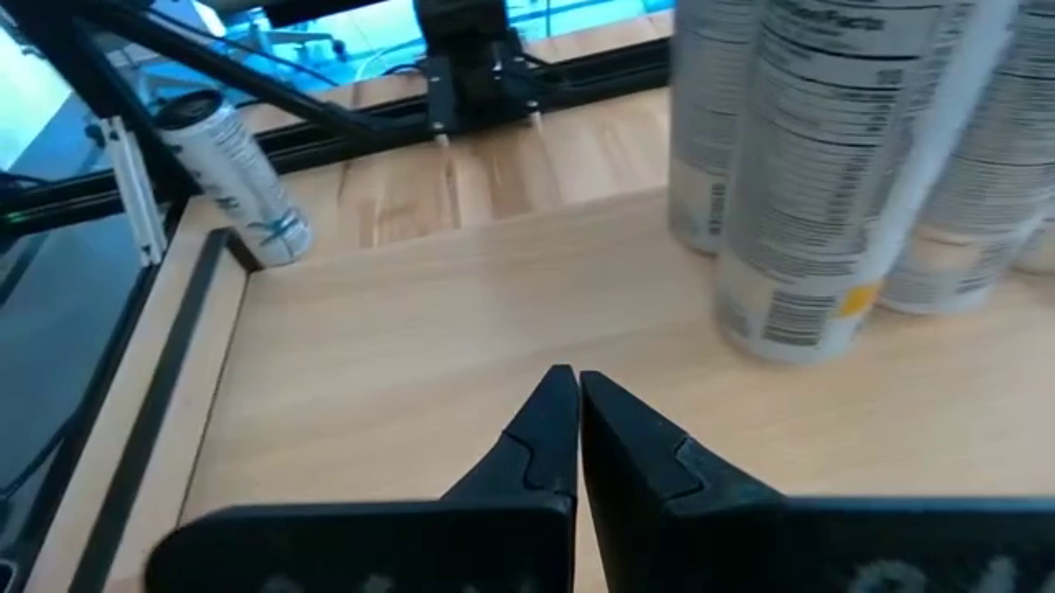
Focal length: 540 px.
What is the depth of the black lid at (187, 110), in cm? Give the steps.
Real size: about 5.4 cm
Opposite edges: (155, 124), (222, 95)
Size in pixels = sqrt((222 - 155)^2 + (124 - 95)^2) = 73 px
Depth = focal length * real size / size in pixels = 540 * 5.4 / 73 = 39.9 cm
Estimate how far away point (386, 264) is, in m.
0.281
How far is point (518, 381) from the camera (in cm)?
22.4
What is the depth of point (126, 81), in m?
0.529
